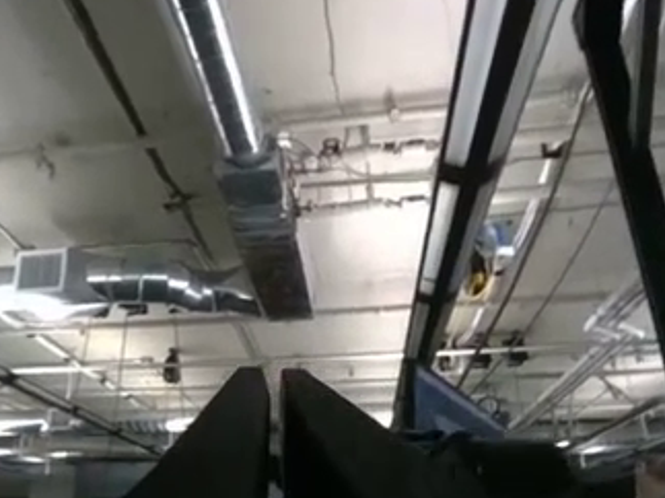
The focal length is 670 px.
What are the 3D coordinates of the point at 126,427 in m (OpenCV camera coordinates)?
(-1.312, 1.137, 4.056)

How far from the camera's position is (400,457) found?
0.075 m

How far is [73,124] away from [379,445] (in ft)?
6.696

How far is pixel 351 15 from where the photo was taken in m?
1.679

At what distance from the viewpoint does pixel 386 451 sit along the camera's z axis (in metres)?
0.076

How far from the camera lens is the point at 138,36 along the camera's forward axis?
1.655 m

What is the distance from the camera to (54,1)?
152.0 cm

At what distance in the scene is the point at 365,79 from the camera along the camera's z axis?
188.4cm

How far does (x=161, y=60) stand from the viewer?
174.5 centimetres

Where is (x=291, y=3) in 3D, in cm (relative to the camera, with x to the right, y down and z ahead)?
(-10.5, -58.5, 162.2)

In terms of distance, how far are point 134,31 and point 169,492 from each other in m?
1.745

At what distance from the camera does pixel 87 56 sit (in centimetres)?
169.4

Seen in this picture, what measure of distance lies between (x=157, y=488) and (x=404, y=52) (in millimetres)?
1840

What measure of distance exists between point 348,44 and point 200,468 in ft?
5.864

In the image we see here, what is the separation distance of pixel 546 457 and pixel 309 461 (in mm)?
329

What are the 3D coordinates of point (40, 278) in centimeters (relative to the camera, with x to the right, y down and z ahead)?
(-116.1, 11.7, 249.7)

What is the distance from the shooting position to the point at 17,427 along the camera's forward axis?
154.71 inches
